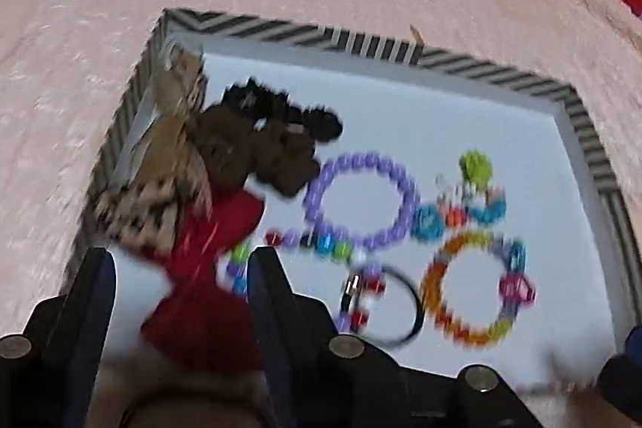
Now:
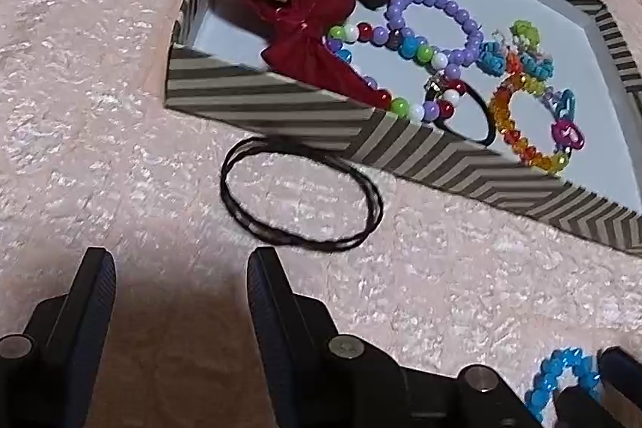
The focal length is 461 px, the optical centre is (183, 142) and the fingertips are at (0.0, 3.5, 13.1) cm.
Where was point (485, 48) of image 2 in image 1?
[419, 214]
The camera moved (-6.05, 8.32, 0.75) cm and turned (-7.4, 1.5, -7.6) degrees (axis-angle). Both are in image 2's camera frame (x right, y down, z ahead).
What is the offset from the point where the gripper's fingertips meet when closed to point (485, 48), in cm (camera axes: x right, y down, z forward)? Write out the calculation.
Same point in image 1: (419, 214)
Lens distortion: too large to triangulate
Depth by eye ~ 22.7 cm
Right of the camera ~ 18.0 cm
Down from the camera ~ -5.6 cm
From the fingertips = (right, down, depth) - fingertips = (18.0, -5.6, 22.7) - (0.0, 3.5, 13.1) = (18.0, -9.1, 9.6) cm
Between the fingers? no
